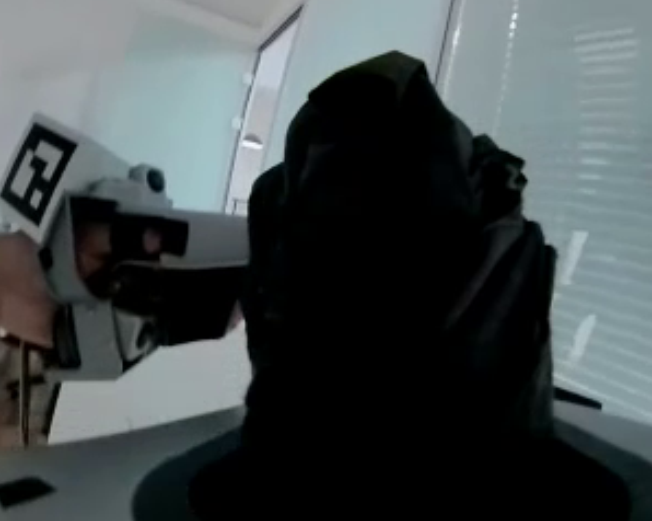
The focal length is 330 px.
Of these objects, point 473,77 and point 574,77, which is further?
point 473,77

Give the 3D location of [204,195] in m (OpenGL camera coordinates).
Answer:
(-0.912, 0.462, -2.499)

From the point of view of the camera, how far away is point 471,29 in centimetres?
58.9

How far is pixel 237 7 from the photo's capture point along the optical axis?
2.27 metres

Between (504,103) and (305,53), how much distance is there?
4.045 feet

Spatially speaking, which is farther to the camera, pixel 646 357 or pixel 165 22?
pixel 165 22

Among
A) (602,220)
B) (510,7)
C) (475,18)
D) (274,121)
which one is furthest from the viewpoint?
(274,121)

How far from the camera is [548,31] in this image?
42.7 centimetres

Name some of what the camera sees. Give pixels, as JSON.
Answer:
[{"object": "umbrella", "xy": [401, 314]}]

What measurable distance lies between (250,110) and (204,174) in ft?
1.86

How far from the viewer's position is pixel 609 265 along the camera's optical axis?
1.151ft

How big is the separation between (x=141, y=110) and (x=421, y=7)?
7.421 feet

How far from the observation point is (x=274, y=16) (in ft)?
6.80

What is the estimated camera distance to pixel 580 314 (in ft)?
1.27

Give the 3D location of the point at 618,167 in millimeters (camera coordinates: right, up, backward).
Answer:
(406, 133, -336)

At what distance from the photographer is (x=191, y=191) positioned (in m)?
2.48

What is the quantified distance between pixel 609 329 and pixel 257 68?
2.69 meters

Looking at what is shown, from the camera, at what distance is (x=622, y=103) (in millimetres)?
322
